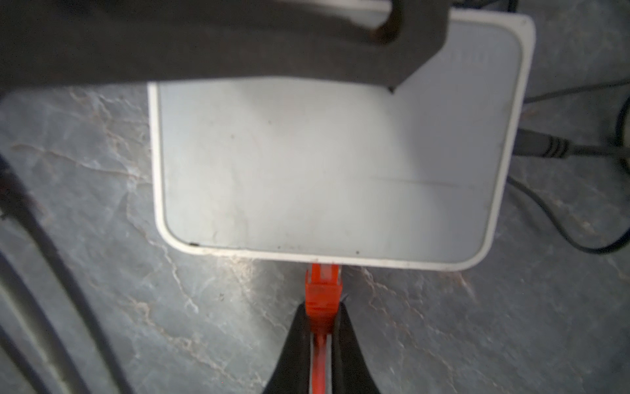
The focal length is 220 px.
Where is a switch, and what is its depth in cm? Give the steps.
Position in the image: (324, 163)
Endpoints: (149, 121), (513, 144)
Size in pixels = √((513 - 149)² + (144 - 121)²) = 365 px
Real size ≈ 10.6 cm
Distance from the camera = focal length · real size / size in pixels = 220 · 10.6 / 365 = 6.4 cm
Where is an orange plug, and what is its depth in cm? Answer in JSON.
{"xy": [322, 293], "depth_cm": 7.9}
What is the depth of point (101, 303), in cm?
9.4
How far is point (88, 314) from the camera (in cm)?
9.5
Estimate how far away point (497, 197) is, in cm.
6.7
